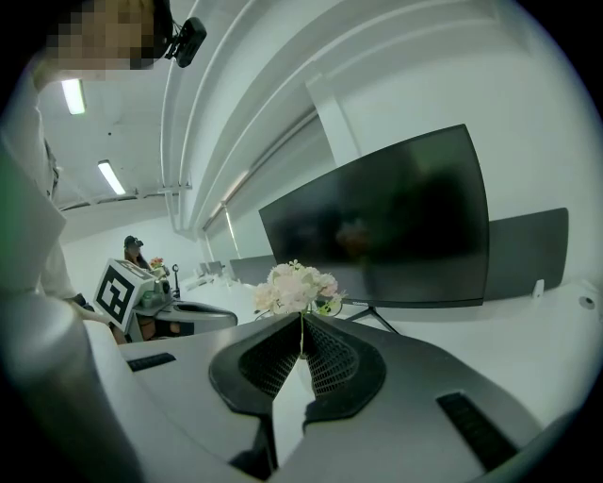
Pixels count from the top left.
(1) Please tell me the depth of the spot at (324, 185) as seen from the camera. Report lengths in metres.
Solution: 0.327 metres
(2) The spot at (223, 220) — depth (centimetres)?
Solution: 190.6 centimetres
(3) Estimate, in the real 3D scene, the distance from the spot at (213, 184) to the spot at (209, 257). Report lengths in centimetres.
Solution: 206.3 centimetres
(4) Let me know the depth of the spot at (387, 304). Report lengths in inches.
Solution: 12.2 inches
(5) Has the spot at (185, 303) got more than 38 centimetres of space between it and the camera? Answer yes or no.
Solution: no
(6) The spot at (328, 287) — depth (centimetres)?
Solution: 23.9 centimetres
